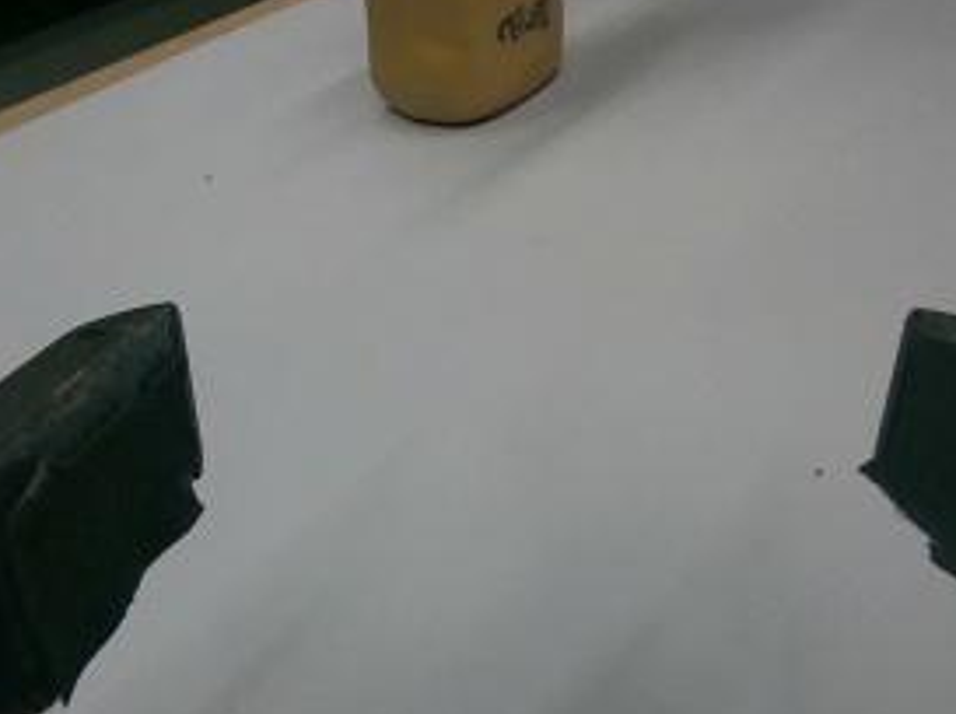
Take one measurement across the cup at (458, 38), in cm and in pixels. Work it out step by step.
Actual size ≈ 7.9 cm
Edges: (369, 38), (562, 38)
Size in pixels = 562 − 369 = 193 px
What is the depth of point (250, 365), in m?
0.218
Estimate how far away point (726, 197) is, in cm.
24.8
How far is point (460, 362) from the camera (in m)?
0.207
